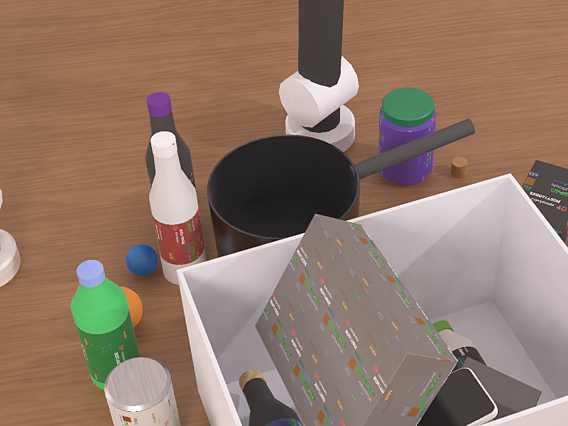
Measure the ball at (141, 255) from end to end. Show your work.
Physical span ≈ 4.2 cm
Opposite edges: (141, 244), (141, 275)
Span in pixels = 275 − 244 = 31 px
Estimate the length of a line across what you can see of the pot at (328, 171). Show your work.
Physical span ≈ 36.6 cm
Opposite edges: (209, 206), (474, 129)
Span in pixels = √((474 − 209)² + (206 − 129)²) = 276 px
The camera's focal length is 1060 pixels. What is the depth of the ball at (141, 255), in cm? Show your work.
Depth = focal length × physical span / span in pixels = 1060 × 4.2 / 31 = 143.6 cm
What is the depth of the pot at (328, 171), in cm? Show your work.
Depth = focal length × physical span / span in pixels = 1060 × 36.6 / 276 = 140.6 cm
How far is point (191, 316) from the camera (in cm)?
111.7
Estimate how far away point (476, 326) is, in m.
1.334
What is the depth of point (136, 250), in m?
1.405
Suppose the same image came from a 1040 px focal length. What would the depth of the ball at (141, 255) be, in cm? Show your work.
Depth = focal length × physical span / span in pixels = 1040 × 4.2 / 31 = 140.9 cm
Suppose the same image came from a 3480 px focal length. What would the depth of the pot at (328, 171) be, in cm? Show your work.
Depth = focal length × physical span / span in pixels = 3480 × 36.6 / 276 = 461.5 cm
